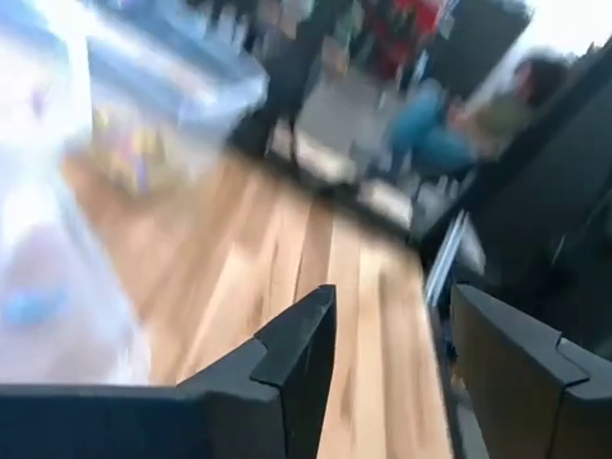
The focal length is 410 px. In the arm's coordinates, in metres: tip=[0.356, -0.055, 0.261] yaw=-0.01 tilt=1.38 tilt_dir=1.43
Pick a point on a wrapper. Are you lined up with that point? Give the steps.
Wrapper: at (46, 329)
Spot straight below the gripper: below the image
Error right in the image ≈ -0.122 m
Error up in the image ≈ 0.141 m
Image right, in the arm's axes = (cos(yaw), sin(yaw)) = (cos(-0.01), sin(-0.01)) = (1.000, -0.010)
Image up, in the arm's axes = (-sin(yaw), cos(yaw)) = (0.010, 1.000)
Move = error right × image right + error up × image up = -0.122 × (1.000, -0.010) + 0.141 × (0.010, 1.000) = (-0.121, 0.142) m
Goal = tip + move = (0.356, -0.055) + (-0.121, 0.142) = (0.235, 0.087) m
Length of the move = √((-0.121)² + 0.142²) = 0.187 m
Lined up (within 0.02 m)? 0.187 ≥ 0.02, so no
